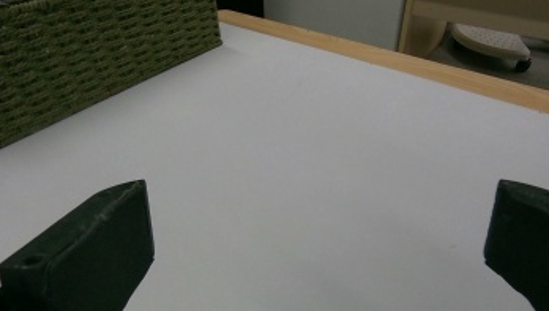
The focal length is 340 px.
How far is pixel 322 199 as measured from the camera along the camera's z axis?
28.1 cm

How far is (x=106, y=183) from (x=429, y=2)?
141.8 cm

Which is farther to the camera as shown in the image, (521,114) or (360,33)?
(360,33)

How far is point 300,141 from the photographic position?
0.342 m

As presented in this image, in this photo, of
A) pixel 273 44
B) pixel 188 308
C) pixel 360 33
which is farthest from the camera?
pixel 360 33

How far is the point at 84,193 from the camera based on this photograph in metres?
0.306

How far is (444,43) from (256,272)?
2006 millimetres

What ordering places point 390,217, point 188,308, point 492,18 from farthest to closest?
point 492,18, point 390,217, point 188,308

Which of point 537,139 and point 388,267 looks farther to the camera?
point 537,139

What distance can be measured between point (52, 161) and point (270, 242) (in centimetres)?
24.0

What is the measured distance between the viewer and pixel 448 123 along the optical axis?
34.7 centimetres

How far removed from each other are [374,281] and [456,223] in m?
0.084

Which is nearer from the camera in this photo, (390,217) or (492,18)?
(390,217)

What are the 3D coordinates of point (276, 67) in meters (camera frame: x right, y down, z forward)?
(0.004, -0.119, 0.469)

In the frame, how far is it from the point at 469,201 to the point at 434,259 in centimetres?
6.9

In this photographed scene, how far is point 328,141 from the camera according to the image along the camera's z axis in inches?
13.32

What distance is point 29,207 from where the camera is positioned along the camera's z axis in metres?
0.297

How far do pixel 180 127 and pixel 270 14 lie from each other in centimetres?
153.6

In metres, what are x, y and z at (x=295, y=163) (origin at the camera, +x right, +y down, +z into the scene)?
(0.020, 0.007, 0.317)

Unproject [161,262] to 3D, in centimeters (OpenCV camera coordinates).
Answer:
(-8.0, 7.7, 24.5)

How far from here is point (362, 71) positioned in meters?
0.443

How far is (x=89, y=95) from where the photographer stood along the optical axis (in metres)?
0.410

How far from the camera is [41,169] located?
13.15 inches
